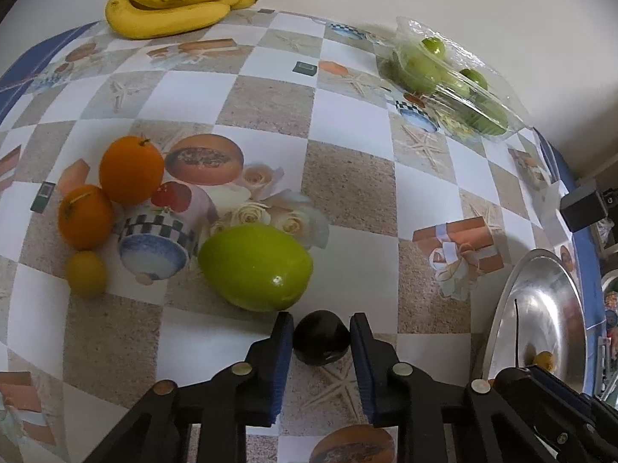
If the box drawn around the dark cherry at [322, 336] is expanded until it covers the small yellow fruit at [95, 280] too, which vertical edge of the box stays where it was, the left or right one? right
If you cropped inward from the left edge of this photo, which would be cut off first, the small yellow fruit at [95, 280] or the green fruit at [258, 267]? the small yellow fruit
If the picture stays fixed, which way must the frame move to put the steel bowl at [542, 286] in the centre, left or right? right
